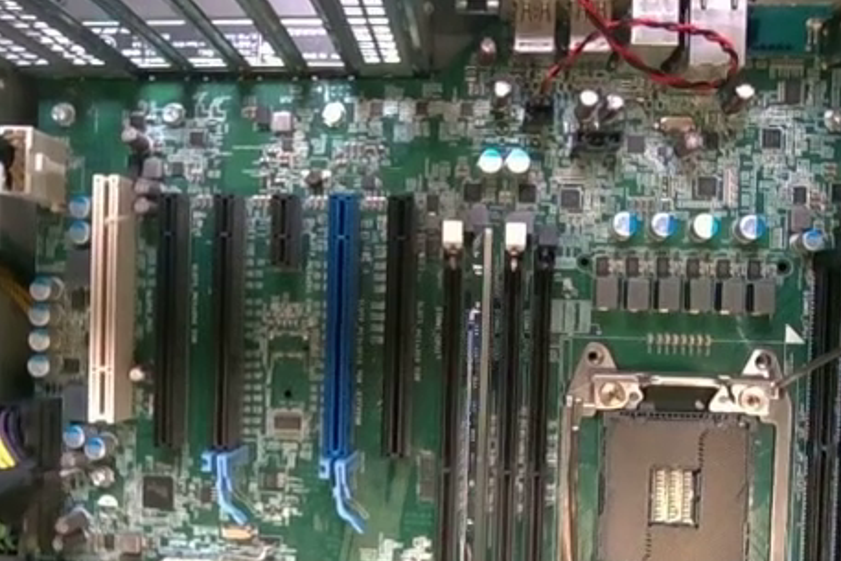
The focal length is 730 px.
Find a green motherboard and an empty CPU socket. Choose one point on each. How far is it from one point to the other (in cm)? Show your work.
Green motherboard: at (288, 157), depth ≈ 25.9 cm
Empty CPU socket: at (678, 499), depth ≈ 24.9 cm
Difference across the image ≈ 18.2 cm
Depth difference = 25.9 - 24.9 = 1.0 cm
Total distance = sqrt(difference across the image^2 + depth difference^2) = sqrt(18.2^2 + 1.0^2) = 18.2 cm
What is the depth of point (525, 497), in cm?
25.3
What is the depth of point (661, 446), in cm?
24.9
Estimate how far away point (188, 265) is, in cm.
26.0
